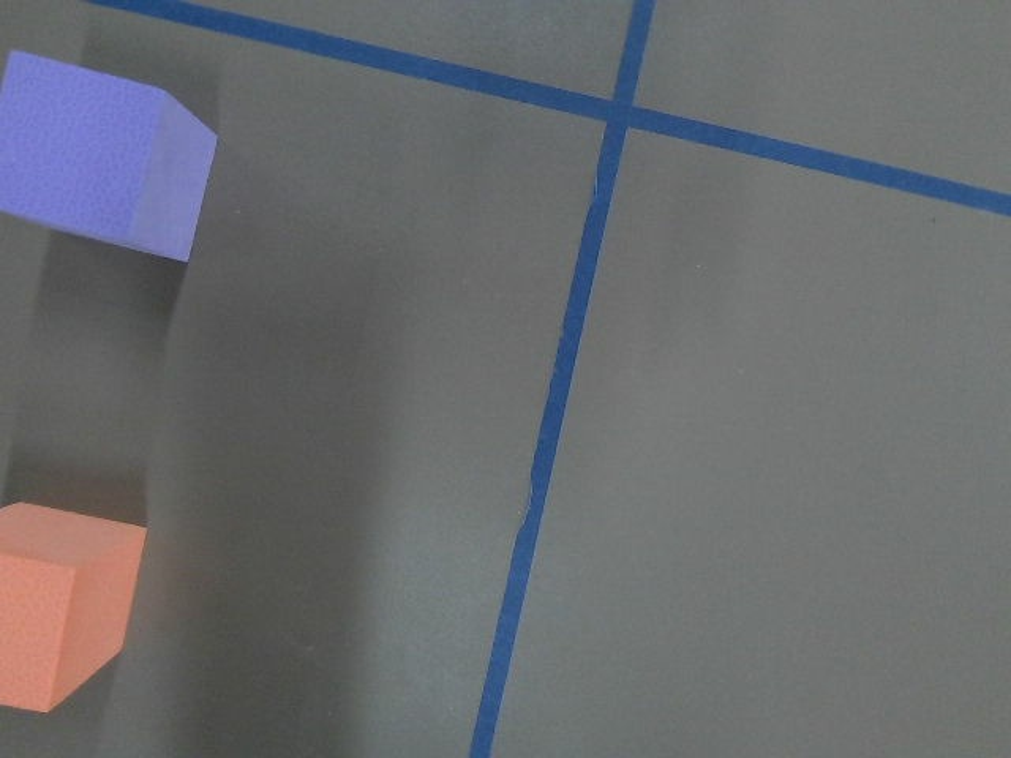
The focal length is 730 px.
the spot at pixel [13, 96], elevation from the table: 0.061 metres
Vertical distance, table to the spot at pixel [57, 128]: 0.061 metres
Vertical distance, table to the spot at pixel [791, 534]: 0.000 metres
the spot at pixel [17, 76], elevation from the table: 0.061 metres
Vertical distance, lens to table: 0.352 metres
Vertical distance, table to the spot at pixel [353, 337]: 0.000 metres
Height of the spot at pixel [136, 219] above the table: 0.059 metres
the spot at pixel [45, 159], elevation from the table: 0.061 metres
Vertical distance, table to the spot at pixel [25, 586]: 0.063 metres
